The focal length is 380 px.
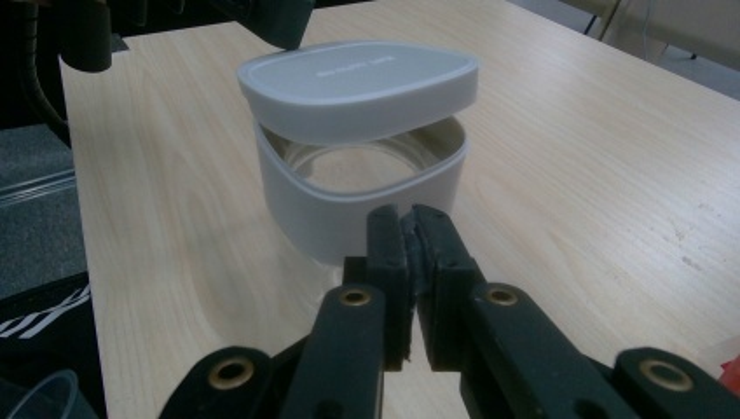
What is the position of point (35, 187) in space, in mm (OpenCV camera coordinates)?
(-1054, -69, 1190)

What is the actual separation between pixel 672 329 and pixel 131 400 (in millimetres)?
278

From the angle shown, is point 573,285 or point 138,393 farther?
point 573,285

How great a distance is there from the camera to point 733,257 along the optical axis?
248 millimetres

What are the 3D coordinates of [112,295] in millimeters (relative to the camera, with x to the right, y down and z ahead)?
(-140, 47, 205)

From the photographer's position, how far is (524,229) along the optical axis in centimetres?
25.5

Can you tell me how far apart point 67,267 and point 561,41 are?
1.219 metres

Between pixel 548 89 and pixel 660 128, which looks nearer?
pixel 660 128

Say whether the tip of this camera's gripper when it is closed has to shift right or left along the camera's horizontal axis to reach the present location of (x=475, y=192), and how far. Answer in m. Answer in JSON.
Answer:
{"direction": "right", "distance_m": 0.069}

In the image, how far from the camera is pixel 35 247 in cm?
103.4

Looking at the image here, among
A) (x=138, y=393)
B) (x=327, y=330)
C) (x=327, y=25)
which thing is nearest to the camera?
(x=327, y=330)

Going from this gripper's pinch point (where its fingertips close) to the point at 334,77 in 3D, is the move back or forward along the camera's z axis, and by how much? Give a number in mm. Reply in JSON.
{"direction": "forward", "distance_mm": 27}

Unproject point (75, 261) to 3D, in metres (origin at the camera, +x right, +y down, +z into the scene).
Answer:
(-0.781, 0.137, 1.002)

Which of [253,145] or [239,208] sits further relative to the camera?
[253,145]

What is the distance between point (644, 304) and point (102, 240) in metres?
0.326

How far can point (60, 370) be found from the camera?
24.8 centimetres

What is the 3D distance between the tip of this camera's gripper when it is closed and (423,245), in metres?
0.023

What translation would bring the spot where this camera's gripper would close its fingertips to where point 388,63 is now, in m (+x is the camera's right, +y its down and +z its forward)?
(-0.001, -0.066, 0.043)

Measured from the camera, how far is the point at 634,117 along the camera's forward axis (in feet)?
1.211

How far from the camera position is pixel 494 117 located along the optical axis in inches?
13.98

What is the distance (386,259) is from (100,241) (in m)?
0.226

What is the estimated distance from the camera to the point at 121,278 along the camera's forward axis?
21.3 centimetres

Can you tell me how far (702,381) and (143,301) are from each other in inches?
8.95

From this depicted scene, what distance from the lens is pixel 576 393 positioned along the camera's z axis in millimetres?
48

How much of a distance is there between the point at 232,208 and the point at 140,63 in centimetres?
24.7

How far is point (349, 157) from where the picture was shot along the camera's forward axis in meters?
0.300

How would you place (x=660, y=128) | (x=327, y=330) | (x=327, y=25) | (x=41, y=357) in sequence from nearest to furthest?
(x=327, y=330) < (x=41, y=357) < (x=660, y=128) < (x=327, y=25)
